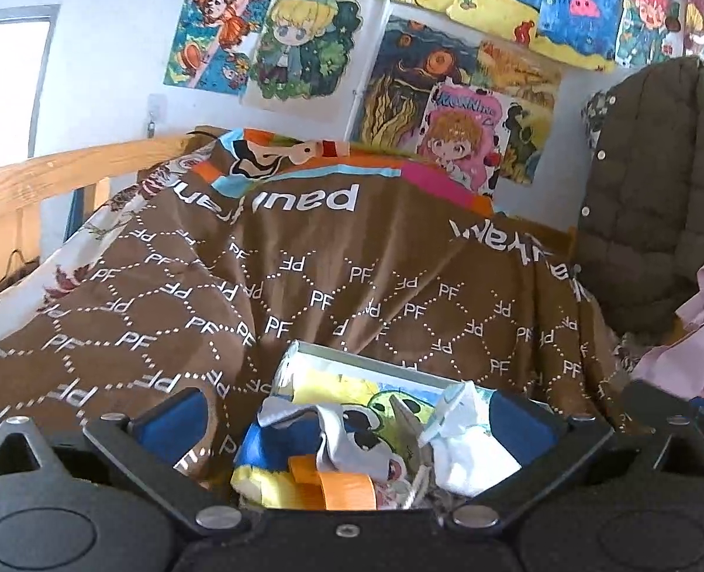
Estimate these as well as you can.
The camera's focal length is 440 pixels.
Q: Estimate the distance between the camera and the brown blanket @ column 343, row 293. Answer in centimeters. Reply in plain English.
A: I'd say 62.5 cm.
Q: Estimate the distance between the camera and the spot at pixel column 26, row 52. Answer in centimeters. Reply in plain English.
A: I'd say 102.1 cm.
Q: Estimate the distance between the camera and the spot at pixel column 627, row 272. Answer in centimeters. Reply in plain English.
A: I'd say 79.7 cm.
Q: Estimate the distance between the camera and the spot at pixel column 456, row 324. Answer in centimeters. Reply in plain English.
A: I'd say 66.1 cm.
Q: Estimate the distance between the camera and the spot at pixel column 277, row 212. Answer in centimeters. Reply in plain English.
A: I'd say 72.3 cm.
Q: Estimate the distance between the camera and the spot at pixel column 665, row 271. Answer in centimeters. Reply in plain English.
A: I'd say 71.9 cm.
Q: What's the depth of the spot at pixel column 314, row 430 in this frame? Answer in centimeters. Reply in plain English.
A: It's roughly 37.7 cm from the lens.
